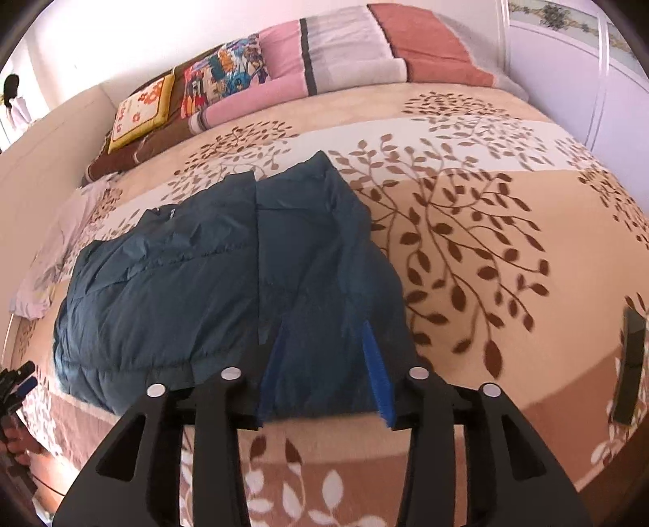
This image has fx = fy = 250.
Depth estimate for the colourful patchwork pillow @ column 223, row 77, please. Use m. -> 0.694 meters
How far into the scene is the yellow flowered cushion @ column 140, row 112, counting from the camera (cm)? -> 75.4 centimeters
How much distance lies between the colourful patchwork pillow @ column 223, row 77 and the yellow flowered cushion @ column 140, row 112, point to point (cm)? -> 46.0 centimeters
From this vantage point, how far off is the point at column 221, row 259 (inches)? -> 8.3 inches
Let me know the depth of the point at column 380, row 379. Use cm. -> 7.6 centimeters
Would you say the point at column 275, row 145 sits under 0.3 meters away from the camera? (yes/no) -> No
